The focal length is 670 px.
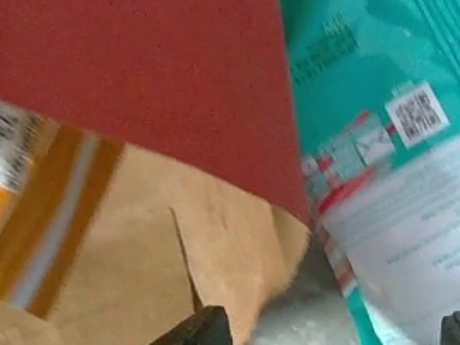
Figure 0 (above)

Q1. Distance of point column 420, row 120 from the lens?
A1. Estimated at 6.4 inches.

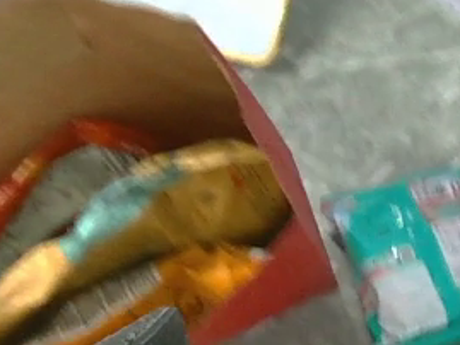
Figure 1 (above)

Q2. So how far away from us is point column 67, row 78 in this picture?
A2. Depth: 16.5 inches.

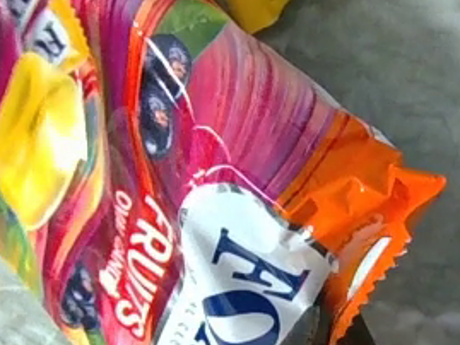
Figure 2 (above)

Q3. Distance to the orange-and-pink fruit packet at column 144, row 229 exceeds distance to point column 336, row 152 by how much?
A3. My estimate is 1.3 inches.

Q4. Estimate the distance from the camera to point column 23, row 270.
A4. 8.2 inches or so.

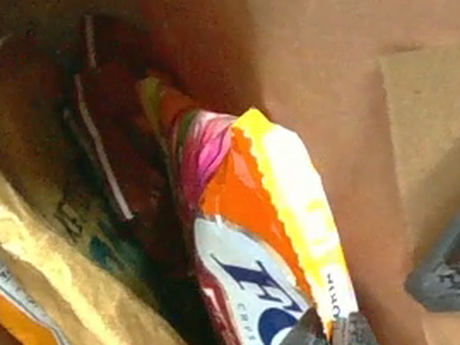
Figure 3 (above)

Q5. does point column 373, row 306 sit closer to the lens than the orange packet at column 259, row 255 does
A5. no

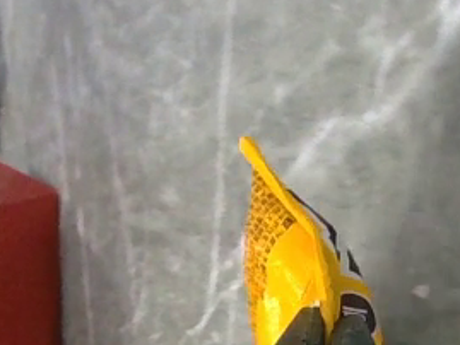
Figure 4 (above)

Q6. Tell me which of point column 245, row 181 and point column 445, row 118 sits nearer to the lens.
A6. Point column 445, row 118 is in front.

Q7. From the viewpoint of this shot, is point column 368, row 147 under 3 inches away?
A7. no

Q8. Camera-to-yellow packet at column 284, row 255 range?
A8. Its depth is about 6.5 inches.

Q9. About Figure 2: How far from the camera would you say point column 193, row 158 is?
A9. The depth is 5.5 inches.

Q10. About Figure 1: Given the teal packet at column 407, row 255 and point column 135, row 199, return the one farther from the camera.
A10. That's the teal packet at column 407, row 255.

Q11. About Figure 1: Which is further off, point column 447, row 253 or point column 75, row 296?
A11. Point column 447, row 253 is more distant.

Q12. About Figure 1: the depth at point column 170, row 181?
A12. It's roughly 15.4 inches from the lens.

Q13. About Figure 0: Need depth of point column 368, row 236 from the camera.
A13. Approximately 6.5 inches.

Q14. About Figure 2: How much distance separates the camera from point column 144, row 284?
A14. 6.5 inches or so.

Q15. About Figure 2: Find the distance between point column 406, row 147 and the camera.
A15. I'd say 5.7 inches.

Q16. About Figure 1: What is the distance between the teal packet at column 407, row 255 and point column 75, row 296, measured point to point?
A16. It's about 10.1 inches.

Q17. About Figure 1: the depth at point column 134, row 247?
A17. 16.3 inches, roughly.

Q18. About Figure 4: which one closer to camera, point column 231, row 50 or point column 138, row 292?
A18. Point column 231, row 50 is closest.

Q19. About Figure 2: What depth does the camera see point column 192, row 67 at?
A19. Estimated at 5.4 inches.

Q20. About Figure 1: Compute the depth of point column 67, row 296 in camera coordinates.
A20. Roughly 16.5 inches.

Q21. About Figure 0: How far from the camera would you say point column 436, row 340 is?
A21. 6.2 inches, roughly.

